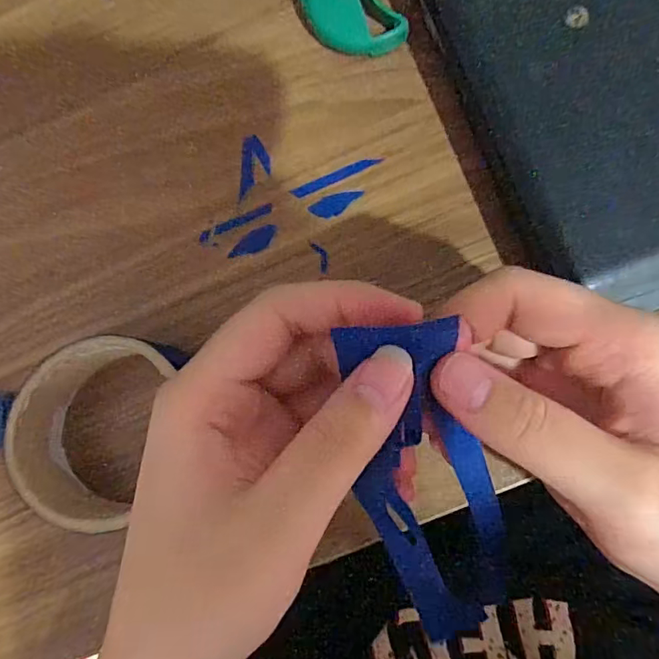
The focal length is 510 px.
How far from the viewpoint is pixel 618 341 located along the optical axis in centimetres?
14.0

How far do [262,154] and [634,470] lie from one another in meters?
0.218

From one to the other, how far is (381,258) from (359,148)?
5.7 centimetres

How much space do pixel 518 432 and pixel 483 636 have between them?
260 millimetres

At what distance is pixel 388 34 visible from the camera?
0.835ft

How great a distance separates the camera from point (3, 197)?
280 millimetres

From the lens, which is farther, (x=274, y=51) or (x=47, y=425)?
(x=274, y=51)

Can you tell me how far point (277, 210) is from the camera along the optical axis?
0.260 metres

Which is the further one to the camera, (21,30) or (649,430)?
(21,30)

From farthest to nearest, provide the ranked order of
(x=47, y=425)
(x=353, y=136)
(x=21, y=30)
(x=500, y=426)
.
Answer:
1. (x=21, y=30)
2. (x=353, y=136)
3. (x=47, y=425)
4. (x=500, y=426)

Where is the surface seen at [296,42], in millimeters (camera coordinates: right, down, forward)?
(-18, -153, 272)

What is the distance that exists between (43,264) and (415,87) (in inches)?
8.57

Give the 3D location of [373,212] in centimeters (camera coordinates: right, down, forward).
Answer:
(2.2, -5.8, 25.3)

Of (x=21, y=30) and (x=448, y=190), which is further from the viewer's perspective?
(x=21, y=30)

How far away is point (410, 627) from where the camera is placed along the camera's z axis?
31.9 centimetres

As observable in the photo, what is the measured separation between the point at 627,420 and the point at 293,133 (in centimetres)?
20.6

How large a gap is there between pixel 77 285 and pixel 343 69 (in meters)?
0.181

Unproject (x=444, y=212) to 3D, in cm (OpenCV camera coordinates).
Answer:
(5.6, -5.7, 24.7)

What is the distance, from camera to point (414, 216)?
9.88 inches

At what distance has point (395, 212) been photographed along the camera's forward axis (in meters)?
0.252

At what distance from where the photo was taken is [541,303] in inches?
5.70

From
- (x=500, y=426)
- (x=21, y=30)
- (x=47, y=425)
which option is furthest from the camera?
(x=21, y=30)

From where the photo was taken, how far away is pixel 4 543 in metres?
0.261
